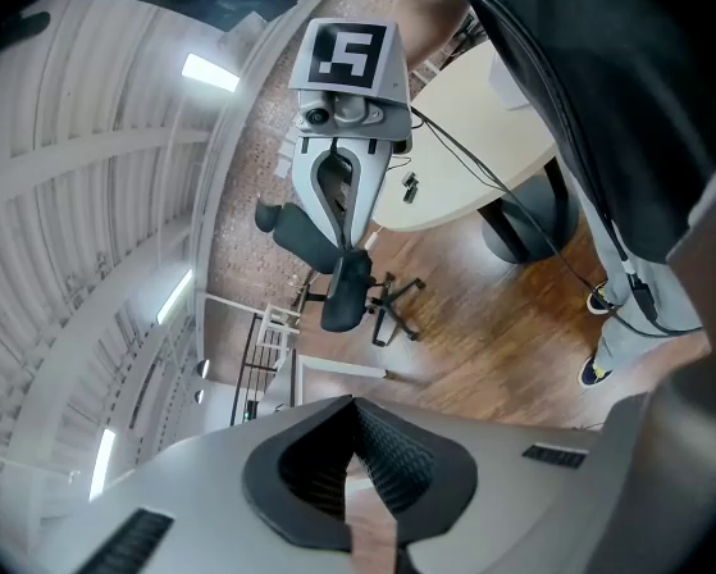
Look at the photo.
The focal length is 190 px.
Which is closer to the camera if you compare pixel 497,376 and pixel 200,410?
pixel 497,376
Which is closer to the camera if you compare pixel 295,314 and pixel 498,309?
pixel 498,309
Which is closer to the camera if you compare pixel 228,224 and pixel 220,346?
pixel 228,224
